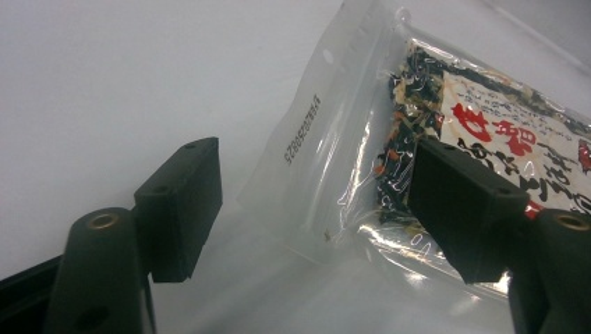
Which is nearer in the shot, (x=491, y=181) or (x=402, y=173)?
(x=491, y=181)

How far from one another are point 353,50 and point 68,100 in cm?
16.4

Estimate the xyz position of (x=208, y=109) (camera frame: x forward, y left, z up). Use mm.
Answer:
(142, 41, 27)

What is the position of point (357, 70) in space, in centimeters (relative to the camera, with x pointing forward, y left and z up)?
(19.3, -4.0, 6.2)

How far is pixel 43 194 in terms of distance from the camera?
0.333 feet

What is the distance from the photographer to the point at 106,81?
13.6 cm

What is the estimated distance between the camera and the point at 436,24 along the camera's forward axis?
0.875 ft

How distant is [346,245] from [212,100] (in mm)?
91

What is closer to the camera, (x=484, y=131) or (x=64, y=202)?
(x=64, y=202)

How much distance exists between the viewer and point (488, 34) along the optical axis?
0.285 metres

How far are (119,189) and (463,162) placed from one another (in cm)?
11.5

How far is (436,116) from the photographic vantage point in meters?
0.157

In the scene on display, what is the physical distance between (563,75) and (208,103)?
32.1 centimetres

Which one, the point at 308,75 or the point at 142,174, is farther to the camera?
the point at 308,75

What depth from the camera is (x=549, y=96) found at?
24.4 cm

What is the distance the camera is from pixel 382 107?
0.579 feet

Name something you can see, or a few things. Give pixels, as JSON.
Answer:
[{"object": "red-and-white label", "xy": [448, 139]}]

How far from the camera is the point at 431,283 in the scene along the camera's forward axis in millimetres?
121
